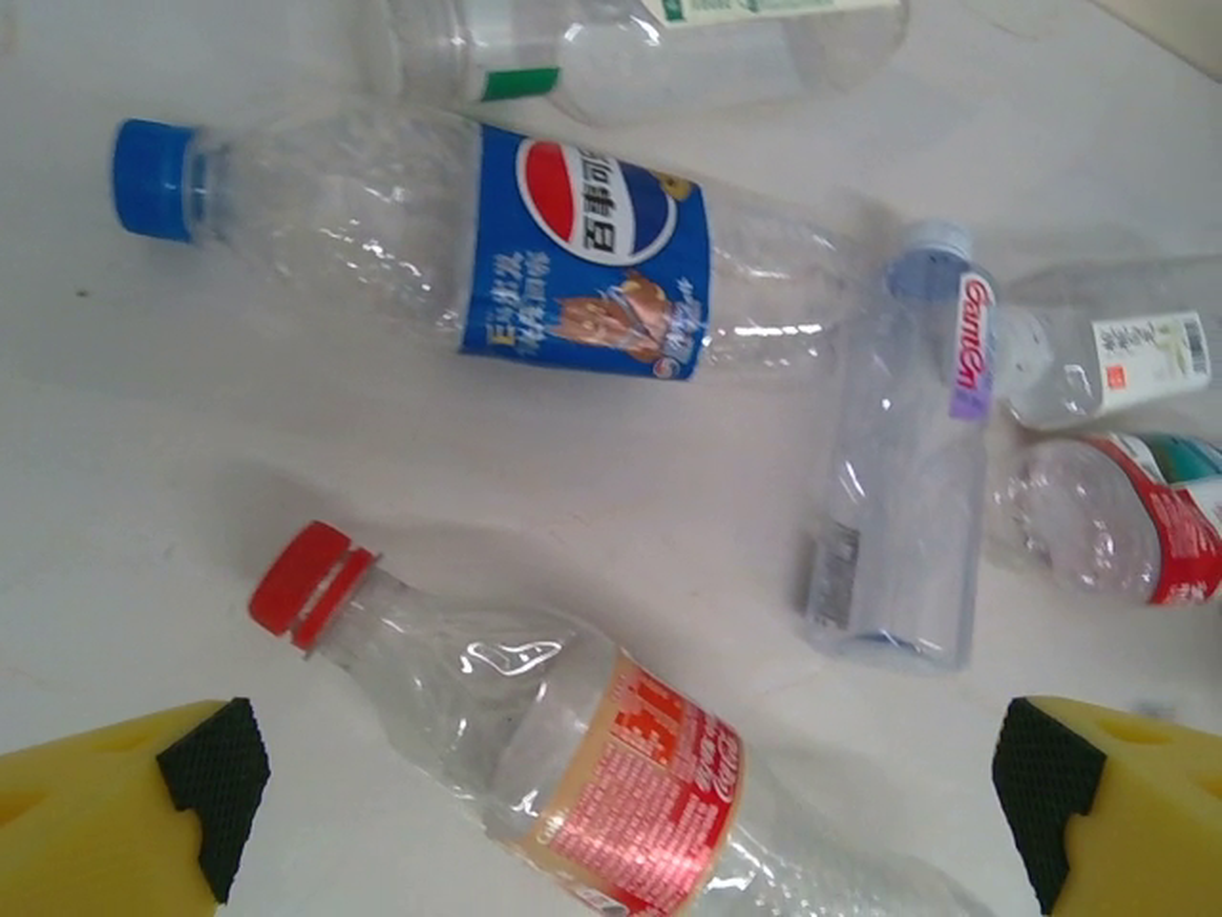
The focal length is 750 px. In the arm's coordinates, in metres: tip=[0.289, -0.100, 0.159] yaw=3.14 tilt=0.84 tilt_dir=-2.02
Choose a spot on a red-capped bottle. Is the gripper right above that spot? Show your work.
Red-capped bottle: pixel (535, 736)
Spot straight below the gripper: (438, 708)
Offset right in the picture ≈ 0.021 m
Offset up in the picture ≈ -0.006 m
Picture right, in the arm's axes = (cos(yaw), sin(yaw)) = (cos(3.14), sin(3.14)) = (-1.000, 0.002)
Picture up, in the arm's axes = (-sin(yaw), cos(yaw)) = (-0.002, -1.000)
Move = offset right · picture right + offset up · picture up = 0.021 · (-1.000, 0.002) + (-0.006) · (-0.002, -1.000) = (-0.021, 0.006) m
Target = tip + move = (0.289, -0.100) + (-0.021, 0.006) = (0.268, -0.094) m
Length of the move = √((-0.021)² + 0.006²) = 0.022 m
Lined up (within 0.02 m)? 0.022 ≥ 0.02, so no
